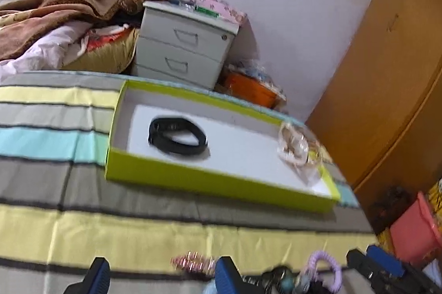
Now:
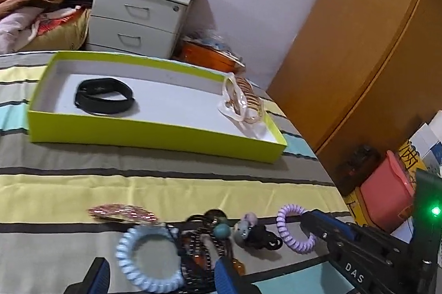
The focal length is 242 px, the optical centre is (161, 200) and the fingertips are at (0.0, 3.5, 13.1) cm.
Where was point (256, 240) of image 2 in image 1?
[314, 293]
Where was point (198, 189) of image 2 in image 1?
[266, 241]
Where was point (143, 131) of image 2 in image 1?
[217, 179]
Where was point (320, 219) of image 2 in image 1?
[370, 259]
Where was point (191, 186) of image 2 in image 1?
[260, 238]
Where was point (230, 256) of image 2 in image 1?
out of view
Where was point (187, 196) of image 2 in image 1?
[257, 248]
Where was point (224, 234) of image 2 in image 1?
[289, 287]
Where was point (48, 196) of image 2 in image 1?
[130, 242]
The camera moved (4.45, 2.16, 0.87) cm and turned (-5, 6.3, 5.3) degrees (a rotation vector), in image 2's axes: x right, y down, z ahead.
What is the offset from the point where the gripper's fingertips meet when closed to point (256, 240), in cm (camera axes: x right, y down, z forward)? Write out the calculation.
In image 1: (314, 293)
Lens distortion: too large to triangulate
Depth ≈ 17.8 cm
Right of the camera ≈ 7.5 cm
Down from the camera ≈ 3.2 cm
From the fingertips = (right, down, depth) − fingertips = (7.5, 3.2, 17.8) − (0.0, 3.5, 13.1) = (7.5, -0.3, 4.7) cm
Would the fingertips close on that exact spot? no
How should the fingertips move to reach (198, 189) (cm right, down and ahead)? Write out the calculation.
In image 1: (266, 241)
Lens distortion: too large to triangulate
Depth ≈ 21.4 cm
Right of the camera = (x − centre x) × depth ÷ focal length = (198 − 161) × 21.4 ÷ 242 = 3.3 cm
Down from the camera = (y − centre y) × depth ÷ focal length = (189 − 200) × 21.4 ÷ 242 = -1.0 cm
From the fingertips = (right, down, depth) − fingertips = (3.3, -1.0, 21.4) − (0.0, 3.5, 13.1) = (3.3, -4.5, 8.3) cm
Would the fingertips close on that exact spot? no
